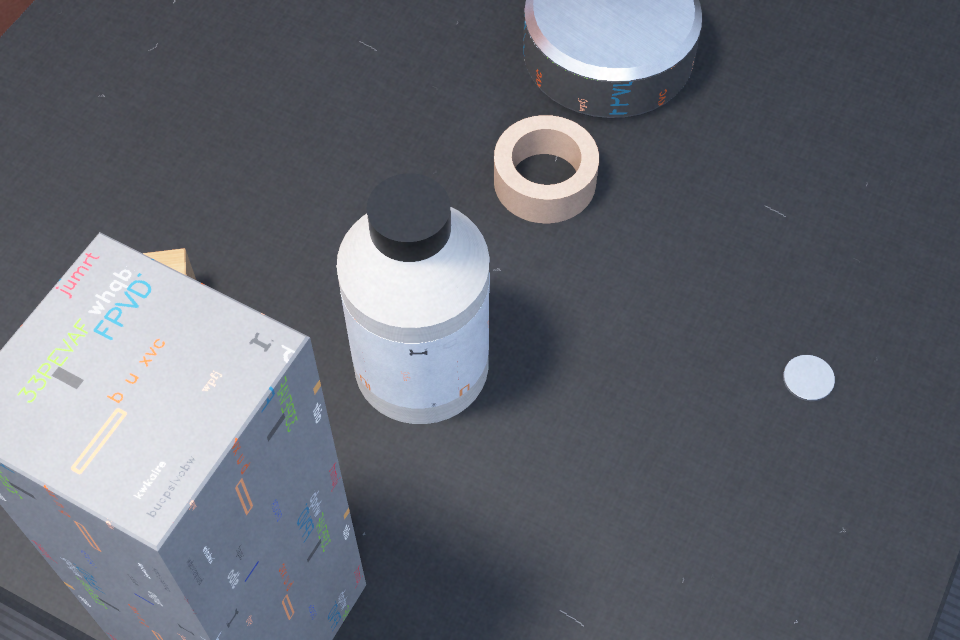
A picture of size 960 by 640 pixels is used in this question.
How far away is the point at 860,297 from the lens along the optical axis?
593 mm

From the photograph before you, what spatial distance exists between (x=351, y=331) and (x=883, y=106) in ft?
0.975

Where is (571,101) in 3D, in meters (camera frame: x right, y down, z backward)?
(0.044, -0.105, -0.637)

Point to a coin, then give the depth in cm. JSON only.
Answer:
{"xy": [809, 378], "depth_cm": 57.0}

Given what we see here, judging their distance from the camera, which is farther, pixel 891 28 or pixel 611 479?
pixel 891 28

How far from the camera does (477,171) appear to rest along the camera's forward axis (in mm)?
628

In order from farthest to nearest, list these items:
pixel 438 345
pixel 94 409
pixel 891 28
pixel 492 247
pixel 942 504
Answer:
pixel 891 28 → pixel 492 247 → pixel 942 504 → pixel 438 345 → pixel 94 409

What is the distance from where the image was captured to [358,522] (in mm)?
540

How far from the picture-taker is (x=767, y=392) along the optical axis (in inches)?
22.41

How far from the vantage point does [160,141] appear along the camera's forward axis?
25.10 inches

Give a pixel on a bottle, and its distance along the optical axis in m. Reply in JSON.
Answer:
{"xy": [416, 301], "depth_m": 0.487}

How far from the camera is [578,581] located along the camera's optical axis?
52.7cm

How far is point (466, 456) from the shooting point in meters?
0.554

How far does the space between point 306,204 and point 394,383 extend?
0.413ft

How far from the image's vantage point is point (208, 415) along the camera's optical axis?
341 millimetres

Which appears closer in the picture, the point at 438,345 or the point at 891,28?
the point at 438,345

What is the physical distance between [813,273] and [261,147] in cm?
26.4

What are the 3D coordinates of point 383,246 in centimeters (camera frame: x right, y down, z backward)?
(-3.4, -2.6, -47.5)

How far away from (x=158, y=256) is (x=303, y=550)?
19.2 centimetres
